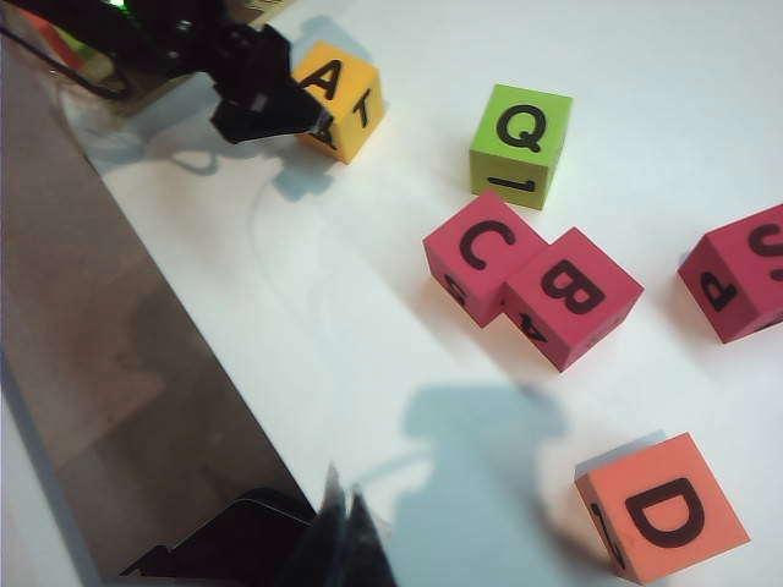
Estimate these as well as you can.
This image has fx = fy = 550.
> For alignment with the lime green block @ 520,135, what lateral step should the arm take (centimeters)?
Right: 7.7 centimeters.
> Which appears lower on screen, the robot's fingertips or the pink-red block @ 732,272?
The robot's fingertips.
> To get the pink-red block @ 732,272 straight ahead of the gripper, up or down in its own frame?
Down.
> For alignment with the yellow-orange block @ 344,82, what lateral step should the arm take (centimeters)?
Left: 3.5 centimeters.
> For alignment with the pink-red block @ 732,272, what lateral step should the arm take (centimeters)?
Right: 17.6 centimeters.
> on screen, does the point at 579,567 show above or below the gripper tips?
Below.
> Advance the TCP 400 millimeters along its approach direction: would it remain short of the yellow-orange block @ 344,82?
No.
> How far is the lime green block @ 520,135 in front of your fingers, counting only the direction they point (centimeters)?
Around 27.8 centimeters.
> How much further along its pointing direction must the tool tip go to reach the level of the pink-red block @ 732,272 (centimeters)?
Around 19.1 centimeters.
